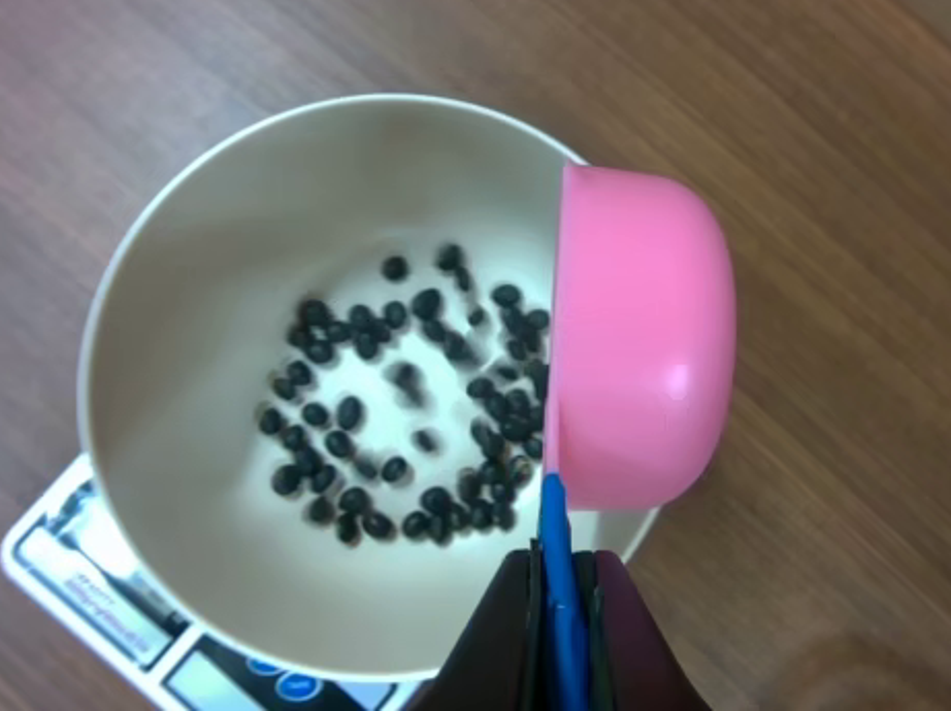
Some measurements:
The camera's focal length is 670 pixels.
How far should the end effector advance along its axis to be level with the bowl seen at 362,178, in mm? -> 158 mm
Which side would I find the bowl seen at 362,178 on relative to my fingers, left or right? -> left
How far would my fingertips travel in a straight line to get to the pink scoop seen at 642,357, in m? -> 0.035 m
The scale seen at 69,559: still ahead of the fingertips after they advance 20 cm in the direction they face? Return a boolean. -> false
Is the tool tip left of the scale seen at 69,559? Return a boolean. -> false
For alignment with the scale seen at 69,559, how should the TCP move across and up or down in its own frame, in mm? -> 182 mm to the left, then 103 mm down
